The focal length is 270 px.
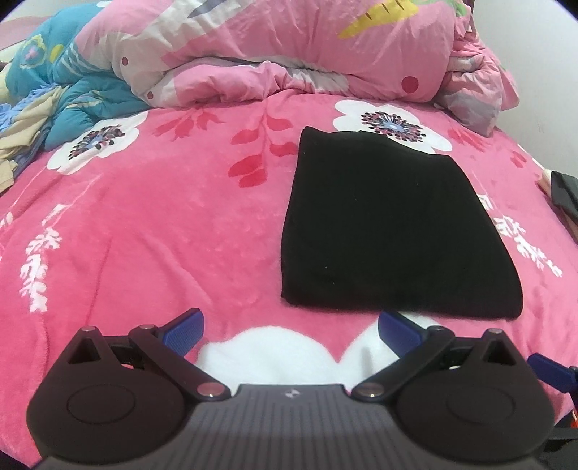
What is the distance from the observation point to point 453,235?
0.229 m

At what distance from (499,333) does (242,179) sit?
28.7 centimetres

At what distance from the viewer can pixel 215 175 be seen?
307 millimetres

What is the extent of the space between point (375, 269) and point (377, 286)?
0.062 ft

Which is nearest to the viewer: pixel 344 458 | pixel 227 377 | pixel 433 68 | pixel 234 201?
pixel 344 458

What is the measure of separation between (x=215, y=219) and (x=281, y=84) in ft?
1.280

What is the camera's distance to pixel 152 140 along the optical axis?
37.5 cm

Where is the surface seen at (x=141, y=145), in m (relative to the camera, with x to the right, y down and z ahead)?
(-0.240, -0.164, 0.366)

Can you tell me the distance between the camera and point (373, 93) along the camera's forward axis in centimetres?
52.7

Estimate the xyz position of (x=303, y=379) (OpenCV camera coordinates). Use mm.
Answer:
(8, 80, 151)

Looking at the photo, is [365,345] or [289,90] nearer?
[365,345]

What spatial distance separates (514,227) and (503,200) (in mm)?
70

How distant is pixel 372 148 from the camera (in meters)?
0.331

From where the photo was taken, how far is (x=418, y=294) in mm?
184

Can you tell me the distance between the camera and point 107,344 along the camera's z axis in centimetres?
7.3

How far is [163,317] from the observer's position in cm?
17.8

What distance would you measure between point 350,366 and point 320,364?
1.9 centimetres

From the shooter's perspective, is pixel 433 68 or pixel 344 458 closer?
pixel 344 458

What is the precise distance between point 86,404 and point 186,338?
7.1cm

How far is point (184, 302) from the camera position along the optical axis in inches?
7.40

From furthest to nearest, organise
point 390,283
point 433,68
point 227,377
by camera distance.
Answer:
point 433,68 → point 390,283 → point 227,377

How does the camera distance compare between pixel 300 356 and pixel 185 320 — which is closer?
pixel 185 320

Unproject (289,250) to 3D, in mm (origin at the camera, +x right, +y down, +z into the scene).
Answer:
(-1, 2, 211)
